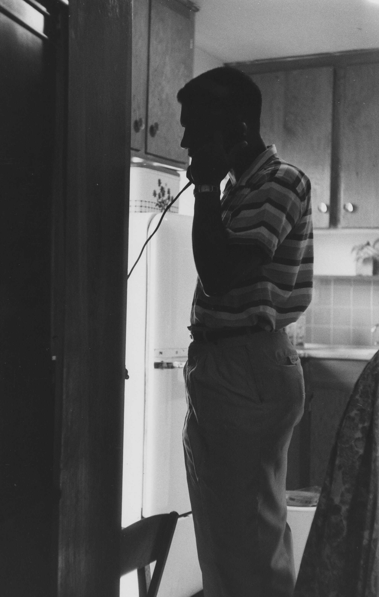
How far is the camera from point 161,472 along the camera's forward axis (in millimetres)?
2154

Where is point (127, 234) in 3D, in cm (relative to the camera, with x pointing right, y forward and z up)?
(-8, 95, 9)

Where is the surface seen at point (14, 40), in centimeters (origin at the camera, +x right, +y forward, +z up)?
(-19, 78, 29)

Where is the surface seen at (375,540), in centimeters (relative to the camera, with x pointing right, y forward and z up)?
(26, 96, -33)

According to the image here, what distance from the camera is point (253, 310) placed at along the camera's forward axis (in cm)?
122

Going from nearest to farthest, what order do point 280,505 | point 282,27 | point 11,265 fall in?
point 11,265 → point 280,505 → point 282,27

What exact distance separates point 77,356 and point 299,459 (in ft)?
8.30

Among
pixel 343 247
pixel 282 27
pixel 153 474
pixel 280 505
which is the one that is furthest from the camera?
pixel 343 247

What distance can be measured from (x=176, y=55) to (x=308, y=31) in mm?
859

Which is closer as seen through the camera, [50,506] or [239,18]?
[50,506]

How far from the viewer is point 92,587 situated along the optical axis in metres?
0.91

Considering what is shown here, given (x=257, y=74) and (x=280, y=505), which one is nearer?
(x=280, y=505)

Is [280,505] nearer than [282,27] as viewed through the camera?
Yes

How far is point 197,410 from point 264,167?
1.51 feet

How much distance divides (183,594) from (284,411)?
4.06ft

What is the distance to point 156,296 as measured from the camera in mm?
2145

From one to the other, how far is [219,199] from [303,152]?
2473 millimetres

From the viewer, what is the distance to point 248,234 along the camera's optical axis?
1.16m

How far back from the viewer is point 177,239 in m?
2.20

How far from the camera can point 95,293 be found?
89 centimetres

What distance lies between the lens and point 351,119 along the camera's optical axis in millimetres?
3428

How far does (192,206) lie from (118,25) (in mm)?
2440

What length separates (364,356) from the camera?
3.21 meters
